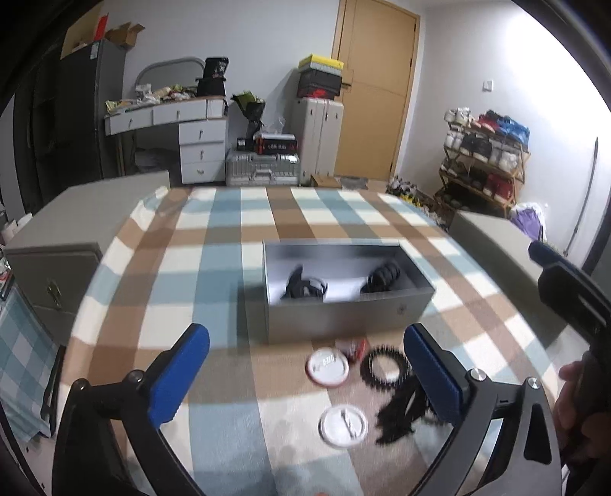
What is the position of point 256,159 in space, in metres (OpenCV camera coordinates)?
(-0.310, -0.627, 1.339)

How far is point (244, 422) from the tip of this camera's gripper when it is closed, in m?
0.12

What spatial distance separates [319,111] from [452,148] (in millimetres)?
989

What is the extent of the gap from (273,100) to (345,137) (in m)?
0.78

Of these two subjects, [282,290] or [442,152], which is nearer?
[282,290]

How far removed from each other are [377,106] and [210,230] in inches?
89.95

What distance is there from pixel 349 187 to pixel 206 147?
1.27 metres

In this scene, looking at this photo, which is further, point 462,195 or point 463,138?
point 462,195

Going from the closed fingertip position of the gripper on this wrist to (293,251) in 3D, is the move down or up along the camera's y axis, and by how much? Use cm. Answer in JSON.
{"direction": "up", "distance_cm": 4.6}

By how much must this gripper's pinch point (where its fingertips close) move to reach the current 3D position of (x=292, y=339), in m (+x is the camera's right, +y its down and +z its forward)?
(-0.014, 0.044, 0.096)

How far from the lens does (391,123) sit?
2030mm

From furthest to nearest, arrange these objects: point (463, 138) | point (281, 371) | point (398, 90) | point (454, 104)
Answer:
point (398, 90), point (454, 104), point (463, 138), point (281, 371)

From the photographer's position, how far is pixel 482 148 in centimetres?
106.1

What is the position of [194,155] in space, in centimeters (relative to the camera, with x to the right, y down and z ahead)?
(-79.2, -75.0, 141.7)

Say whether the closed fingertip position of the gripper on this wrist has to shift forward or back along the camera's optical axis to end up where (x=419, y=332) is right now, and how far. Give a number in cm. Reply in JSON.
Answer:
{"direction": "back", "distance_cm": 4.0}

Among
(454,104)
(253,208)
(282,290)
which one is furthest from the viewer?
(454,104)

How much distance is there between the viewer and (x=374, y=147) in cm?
217.6

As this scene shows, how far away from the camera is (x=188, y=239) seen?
1.196 ft

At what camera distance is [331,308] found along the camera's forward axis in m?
0.21

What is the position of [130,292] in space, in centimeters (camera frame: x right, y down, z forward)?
(-23.5, 4.2, 25.0)

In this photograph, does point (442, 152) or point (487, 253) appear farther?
point (442, 152)

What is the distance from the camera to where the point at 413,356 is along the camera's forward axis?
9.1 centimetres

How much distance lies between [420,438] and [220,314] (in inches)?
9.80

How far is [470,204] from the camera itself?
1.37m

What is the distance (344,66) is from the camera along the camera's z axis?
159.1 cm

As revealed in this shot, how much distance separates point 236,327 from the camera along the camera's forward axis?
24.1 centimetres

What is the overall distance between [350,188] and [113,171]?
2.07 meters
